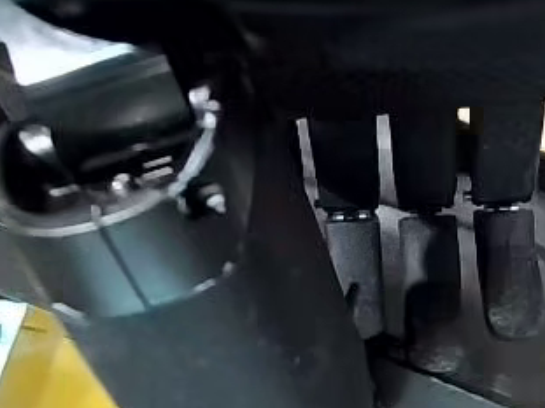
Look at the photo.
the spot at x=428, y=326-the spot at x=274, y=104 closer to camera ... the spot at x=274, y=104
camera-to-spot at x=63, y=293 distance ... 2.2 inches
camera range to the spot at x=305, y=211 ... 2.6 inches
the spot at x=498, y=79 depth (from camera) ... 2.6 inches
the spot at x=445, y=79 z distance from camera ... 2.7 inches
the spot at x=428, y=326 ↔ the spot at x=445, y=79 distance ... 2.7 inches
